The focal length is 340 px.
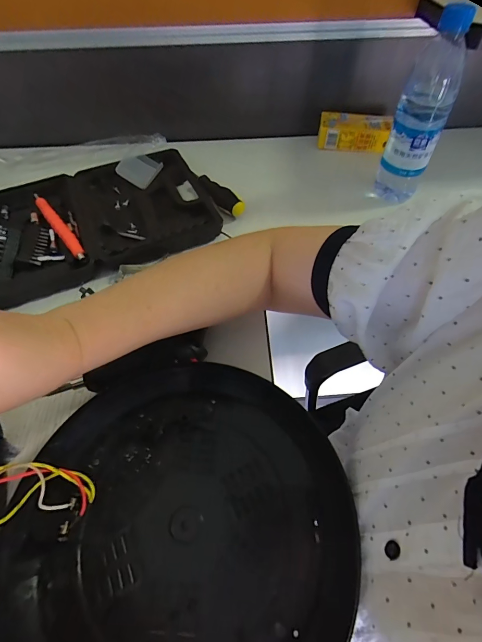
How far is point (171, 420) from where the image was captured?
1.070 feet

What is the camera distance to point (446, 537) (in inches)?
8.26

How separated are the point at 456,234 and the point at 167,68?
1.844 feet

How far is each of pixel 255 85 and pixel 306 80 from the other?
8.9cm

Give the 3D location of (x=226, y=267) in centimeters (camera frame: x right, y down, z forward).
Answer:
(-1.3, -5.0, 31.1)

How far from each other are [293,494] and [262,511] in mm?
28

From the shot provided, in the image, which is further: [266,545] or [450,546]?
[266,545]

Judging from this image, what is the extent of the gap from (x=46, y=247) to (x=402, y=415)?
0.465m

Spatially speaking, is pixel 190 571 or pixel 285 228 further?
pixel 285 228

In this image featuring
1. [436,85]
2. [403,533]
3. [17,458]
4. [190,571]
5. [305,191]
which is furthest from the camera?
[305,191]

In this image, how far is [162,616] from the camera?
25.2cm

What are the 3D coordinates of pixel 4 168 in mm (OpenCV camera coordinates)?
(-396, -257, 573)

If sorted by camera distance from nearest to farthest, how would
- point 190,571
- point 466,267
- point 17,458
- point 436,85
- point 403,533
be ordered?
point 466,267 → point 403,533 → point 190,571 → point 17,458 → point 436,85

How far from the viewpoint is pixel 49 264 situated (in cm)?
43.4

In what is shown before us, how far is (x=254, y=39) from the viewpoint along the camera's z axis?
1.619 feet

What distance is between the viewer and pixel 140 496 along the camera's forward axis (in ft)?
0.962

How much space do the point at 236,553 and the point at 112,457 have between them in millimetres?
135

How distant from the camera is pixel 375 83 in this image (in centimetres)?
57.8

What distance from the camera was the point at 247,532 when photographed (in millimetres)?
277

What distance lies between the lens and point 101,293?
0.884 ft

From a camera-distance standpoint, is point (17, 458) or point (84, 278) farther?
point (84, 278)

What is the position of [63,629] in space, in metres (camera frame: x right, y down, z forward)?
(-0.125, 0.217, 0.250)

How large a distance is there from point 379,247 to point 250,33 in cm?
44.9
